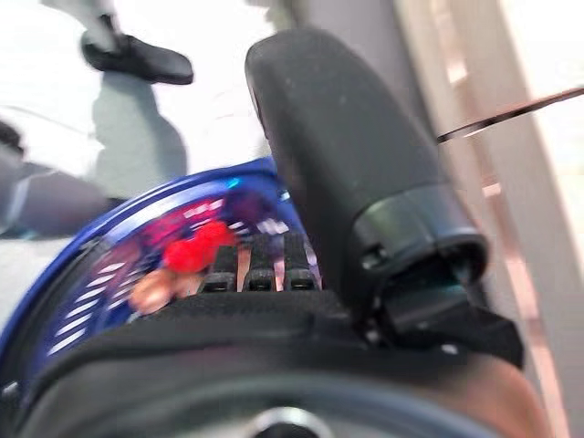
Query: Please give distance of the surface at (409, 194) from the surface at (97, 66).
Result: 24.0 in
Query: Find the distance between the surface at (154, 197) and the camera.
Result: 8.9 in
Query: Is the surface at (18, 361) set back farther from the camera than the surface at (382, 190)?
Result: yes
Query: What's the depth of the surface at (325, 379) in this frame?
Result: 1.9 in
